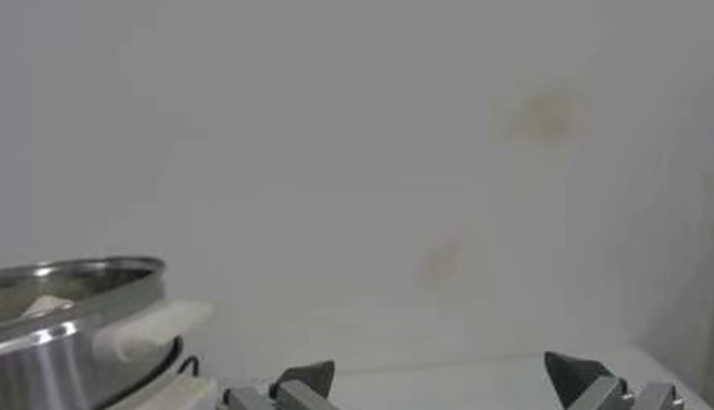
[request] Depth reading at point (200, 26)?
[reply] 27.7 in.
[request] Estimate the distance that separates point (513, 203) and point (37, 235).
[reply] 25.1 in.
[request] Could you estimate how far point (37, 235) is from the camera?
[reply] 29.4 in.
